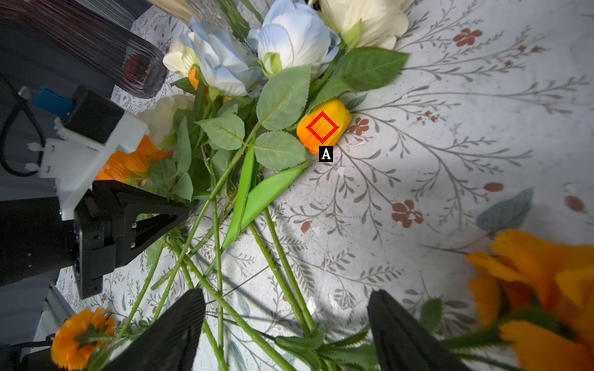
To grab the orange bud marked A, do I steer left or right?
Right
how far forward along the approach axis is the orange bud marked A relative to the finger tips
Approx. 4.1 inches
